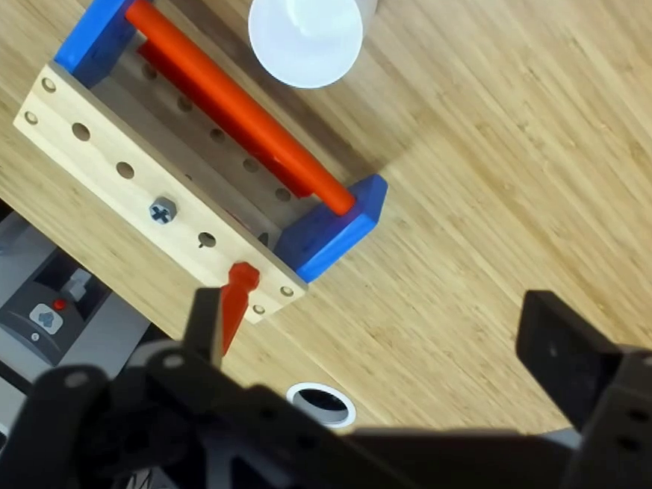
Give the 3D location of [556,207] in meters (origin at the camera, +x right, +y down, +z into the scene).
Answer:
(0.191, -0.031, 0.479)

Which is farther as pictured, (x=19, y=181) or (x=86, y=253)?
(x=86, y=253)

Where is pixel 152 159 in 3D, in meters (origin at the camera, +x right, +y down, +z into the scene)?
(-0.126, -0.062, 0.387)

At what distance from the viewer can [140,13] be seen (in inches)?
14.69

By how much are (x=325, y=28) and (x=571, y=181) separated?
0.246 m

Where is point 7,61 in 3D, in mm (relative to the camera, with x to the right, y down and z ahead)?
(-314, -181, 513)

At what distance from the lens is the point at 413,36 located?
1.367ft

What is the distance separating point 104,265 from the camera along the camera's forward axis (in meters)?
0.691

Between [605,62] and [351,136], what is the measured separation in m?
0.191

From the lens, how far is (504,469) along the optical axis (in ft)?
0.300

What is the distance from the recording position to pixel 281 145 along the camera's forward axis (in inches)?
16.41

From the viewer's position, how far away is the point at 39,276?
803 mm

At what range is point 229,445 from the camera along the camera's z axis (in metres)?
0.090

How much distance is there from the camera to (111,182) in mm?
410

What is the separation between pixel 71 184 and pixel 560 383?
0.591m

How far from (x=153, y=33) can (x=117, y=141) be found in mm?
81

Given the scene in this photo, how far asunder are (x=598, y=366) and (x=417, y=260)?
1.344ft

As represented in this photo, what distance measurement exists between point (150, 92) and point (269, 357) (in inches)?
14.37

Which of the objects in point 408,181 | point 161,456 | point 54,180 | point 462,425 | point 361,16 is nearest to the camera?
point 161,456

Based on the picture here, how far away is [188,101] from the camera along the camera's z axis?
491 millimetres

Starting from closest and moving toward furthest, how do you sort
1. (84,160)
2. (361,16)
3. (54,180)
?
(361,16) → (84,160) → (54,180)

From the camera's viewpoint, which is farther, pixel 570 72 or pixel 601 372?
pixel 570 72
